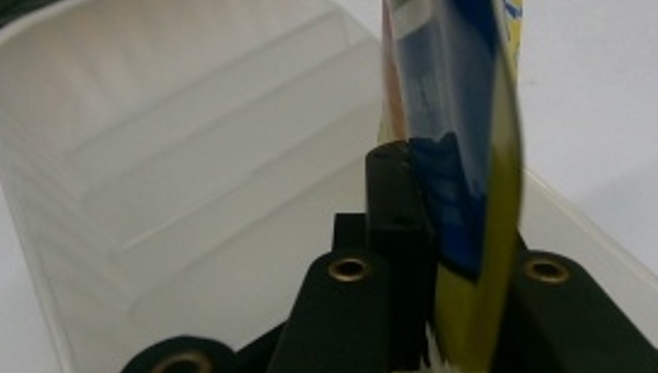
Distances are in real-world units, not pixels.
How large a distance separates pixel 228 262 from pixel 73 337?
0.336 ft

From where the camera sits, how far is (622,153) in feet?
0.77

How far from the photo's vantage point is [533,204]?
9.02 inches

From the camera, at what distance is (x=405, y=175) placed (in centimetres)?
9.8

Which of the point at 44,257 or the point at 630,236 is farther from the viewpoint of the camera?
the point at 630,236

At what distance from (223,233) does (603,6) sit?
0.811 ft

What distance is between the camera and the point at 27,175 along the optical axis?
0.17 m

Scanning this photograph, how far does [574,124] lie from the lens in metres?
0.25

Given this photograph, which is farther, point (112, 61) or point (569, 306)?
point (112, 61)

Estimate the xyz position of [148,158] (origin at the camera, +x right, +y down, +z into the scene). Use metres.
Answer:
(-0.083, -0.013, 0.248)

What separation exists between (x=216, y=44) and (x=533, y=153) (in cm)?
15.7

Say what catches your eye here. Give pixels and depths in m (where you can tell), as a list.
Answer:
- white tray (153, 146): 0.249 m
- yellow pouch (458, 110)

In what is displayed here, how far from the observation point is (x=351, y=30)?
30.6 cm

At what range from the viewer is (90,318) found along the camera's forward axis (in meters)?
0.15

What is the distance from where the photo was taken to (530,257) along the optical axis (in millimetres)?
78

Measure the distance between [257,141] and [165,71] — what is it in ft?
0.17

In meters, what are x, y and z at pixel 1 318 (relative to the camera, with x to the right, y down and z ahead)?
(-0.141, 0.057, 0.240)
